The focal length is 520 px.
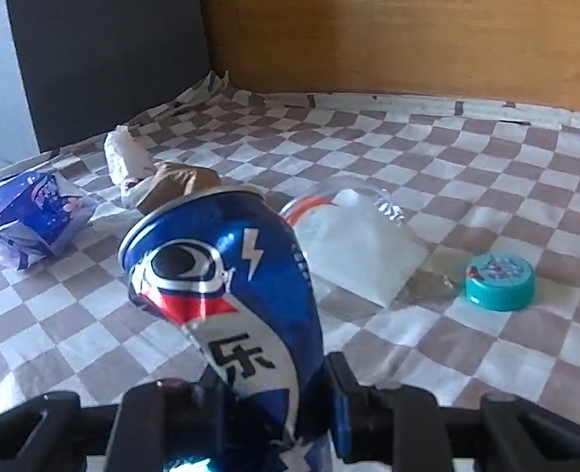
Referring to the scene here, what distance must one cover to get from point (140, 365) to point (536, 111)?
515 mm

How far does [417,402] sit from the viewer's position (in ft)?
0.30

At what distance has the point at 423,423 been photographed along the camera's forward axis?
82 mm

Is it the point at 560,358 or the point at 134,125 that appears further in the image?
the point at 134,125

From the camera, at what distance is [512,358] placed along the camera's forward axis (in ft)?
0.89

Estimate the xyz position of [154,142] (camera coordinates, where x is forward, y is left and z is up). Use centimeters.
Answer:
(75.2, 20.3, 14.0)

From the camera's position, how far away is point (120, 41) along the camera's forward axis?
2.460 feet

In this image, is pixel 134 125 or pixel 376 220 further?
pixel 134 125

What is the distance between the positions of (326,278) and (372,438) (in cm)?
26.6

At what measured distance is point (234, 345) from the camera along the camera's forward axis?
11.2cm

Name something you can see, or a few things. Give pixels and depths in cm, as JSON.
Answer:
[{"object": "teal lid", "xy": [499, 281], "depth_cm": 31.3}, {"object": "dented blue Pepsi can", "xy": [234, 302], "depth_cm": 11.3}]

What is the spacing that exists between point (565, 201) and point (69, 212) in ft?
1.57

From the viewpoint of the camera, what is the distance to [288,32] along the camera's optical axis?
0.77m

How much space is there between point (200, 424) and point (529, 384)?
0.22m

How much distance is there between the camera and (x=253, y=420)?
0.11 metres

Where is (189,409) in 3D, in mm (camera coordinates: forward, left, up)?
(98, 20, -35)

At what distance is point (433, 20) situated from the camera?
603 mm

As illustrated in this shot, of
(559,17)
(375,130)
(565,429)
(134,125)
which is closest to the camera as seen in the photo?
(565,429)
